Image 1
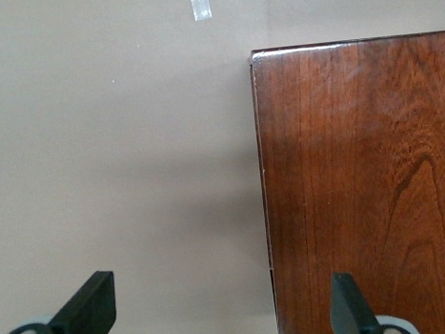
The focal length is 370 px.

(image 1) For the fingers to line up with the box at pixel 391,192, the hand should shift 6.2 in right.
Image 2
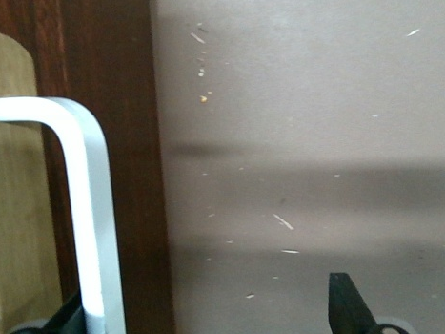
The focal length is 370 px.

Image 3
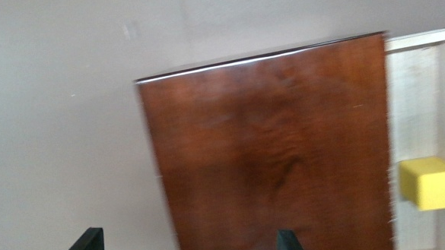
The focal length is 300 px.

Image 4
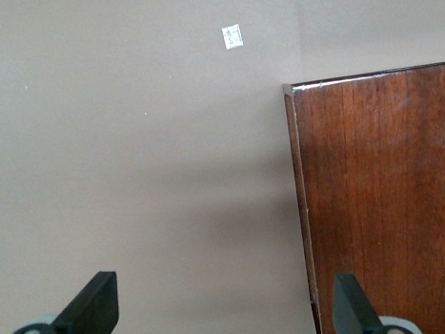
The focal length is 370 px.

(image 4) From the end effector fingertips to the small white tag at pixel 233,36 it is 16.3 in.
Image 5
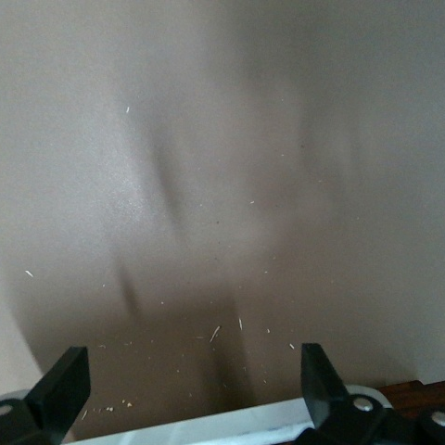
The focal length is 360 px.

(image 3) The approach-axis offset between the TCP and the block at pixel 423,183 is 7.8 in.
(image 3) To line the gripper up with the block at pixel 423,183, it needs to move 11.1 in right.
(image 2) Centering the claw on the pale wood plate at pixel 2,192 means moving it 2.8 in left and 2.0 in up.
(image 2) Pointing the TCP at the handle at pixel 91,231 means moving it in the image up.
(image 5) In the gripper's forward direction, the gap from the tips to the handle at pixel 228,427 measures 2.3 in.
